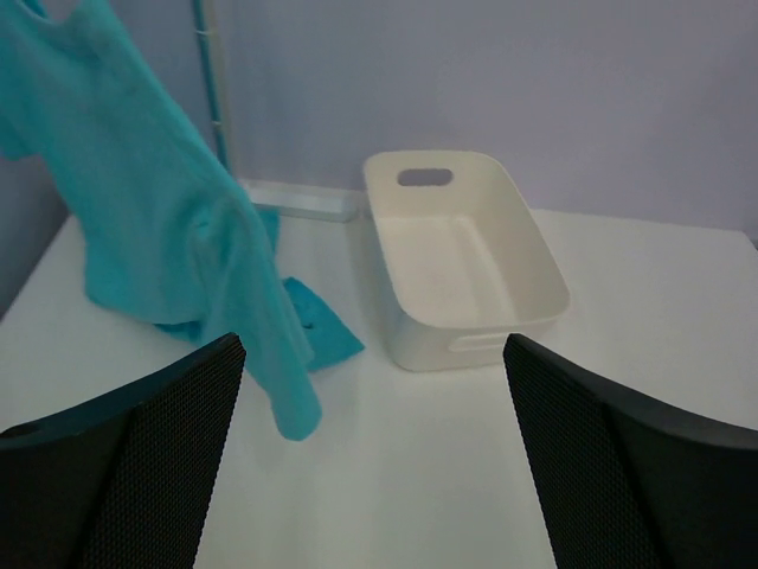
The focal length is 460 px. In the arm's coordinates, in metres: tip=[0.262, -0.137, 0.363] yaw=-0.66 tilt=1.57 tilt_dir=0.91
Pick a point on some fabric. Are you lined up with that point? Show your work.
Fabric: at (180, 255)
Spot straight below the gripper: (329, 559)
Gap right in the picture ≈ -0.125 m
Gap up in the picture ≈ 0.143 m
Picture right, in the arm's axes = (cos(yaw), sin(yaw)) = (cos(-0.66), sin(-0.66)) = (0.790, -0.613)
Picture up, in the arm's axes = (-sin(yaw), cos(yaw)) = (0.613, 0.790)
Move = gap right × picture right + gap up × picture up = -0.125 × (0.790, -0.613) + 0.143 × (0.613, 0.790) = (-0.011, 0.190) m
New position = tip + move = (0.262, -0.137) + (-0.011, 0.190) = (0.251, 0.053) m
Distance to move = √((-0.011)² + 0.190²) = 0.190 m
Lined up (within 0.02 m)? 0.190 ≥ 0.02, so no
